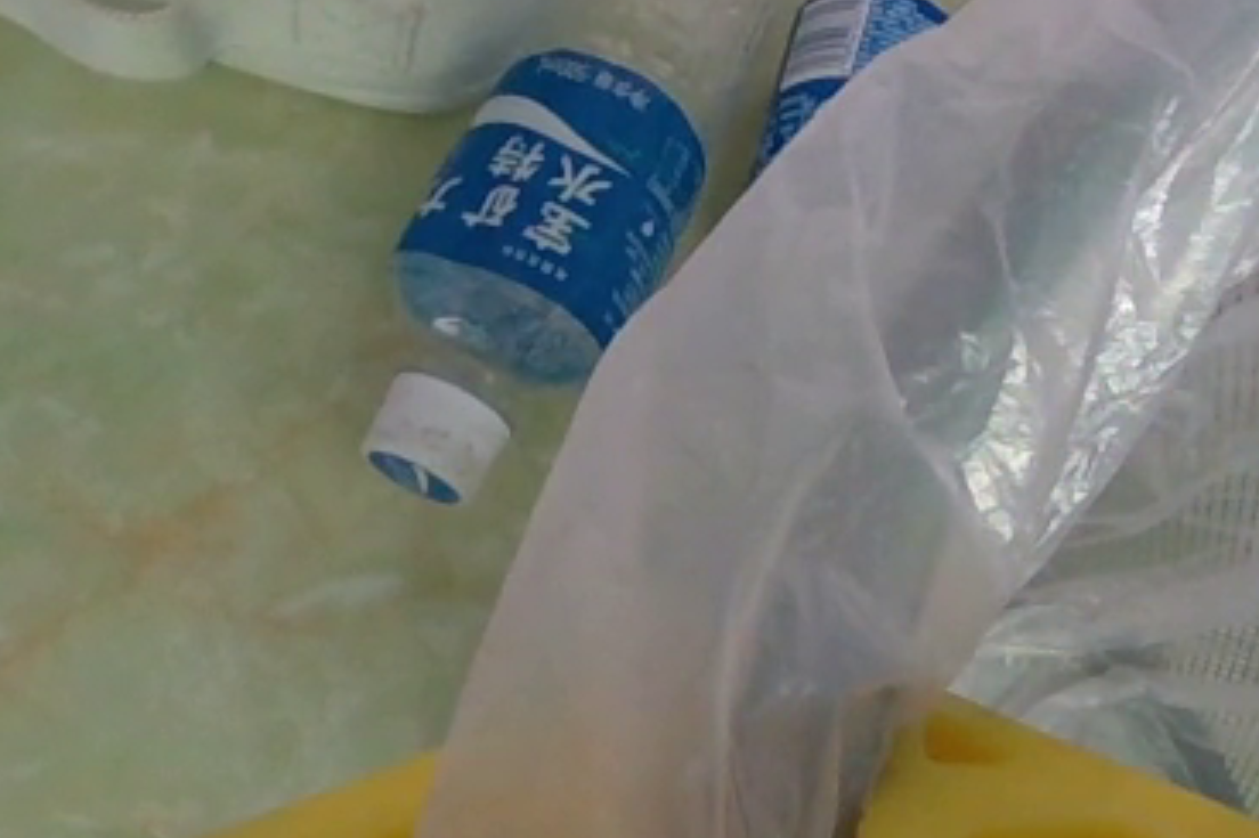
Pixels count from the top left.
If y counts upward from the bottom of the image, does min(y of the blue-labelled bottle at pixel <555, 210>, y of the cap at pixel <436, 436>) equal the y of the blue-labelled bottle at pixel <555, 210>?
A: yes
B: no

B

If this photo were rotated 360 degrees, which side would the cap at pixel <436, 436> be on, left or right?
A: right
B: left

B

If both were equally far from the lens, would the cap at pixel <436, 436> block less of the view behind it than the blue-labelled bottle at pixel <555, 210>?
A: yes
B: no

A

